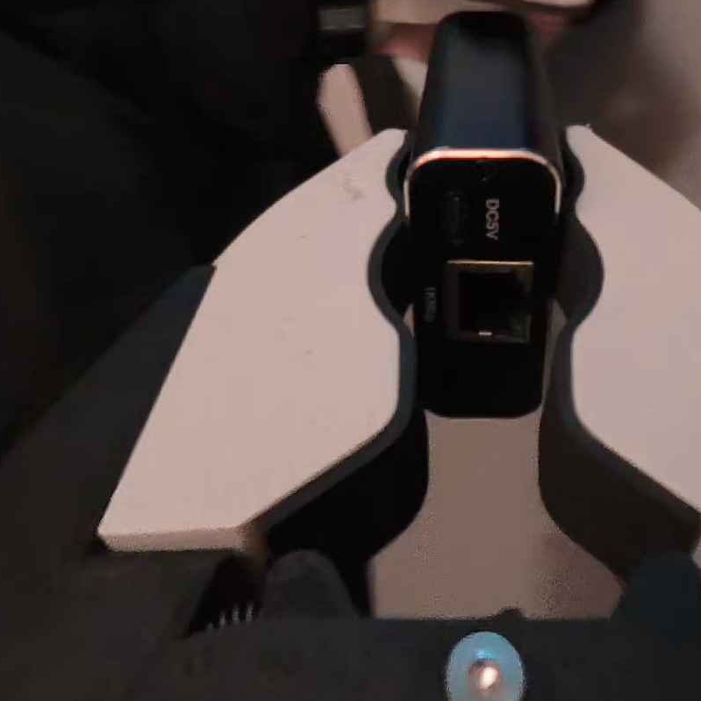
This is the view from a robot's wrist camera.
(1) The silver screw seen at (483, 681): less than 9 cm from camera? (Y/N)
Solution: Y.
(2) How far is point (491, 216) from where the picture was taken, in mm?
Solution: 95
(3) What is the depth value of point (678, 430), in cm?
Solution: 7.1
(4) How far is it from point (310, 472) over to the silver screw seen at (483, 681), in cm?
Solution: 2.5
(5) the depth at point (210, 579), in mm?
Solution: 69
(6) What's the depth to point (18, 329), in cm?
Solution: 33.3
